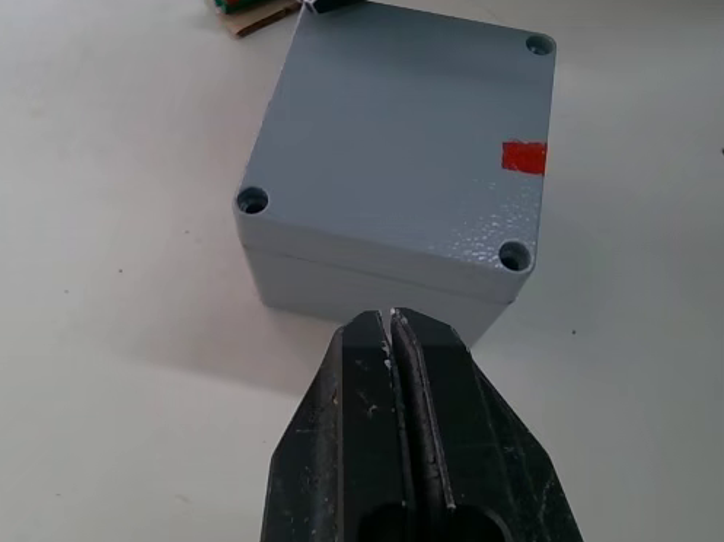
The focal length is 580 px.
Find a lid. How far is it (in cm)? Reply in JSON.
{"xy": [404, 137], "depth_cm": 14.1}
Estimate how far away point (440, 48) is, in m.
0.153
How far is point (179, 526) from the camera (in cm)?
16.0
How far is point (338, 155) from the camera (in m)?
0.139
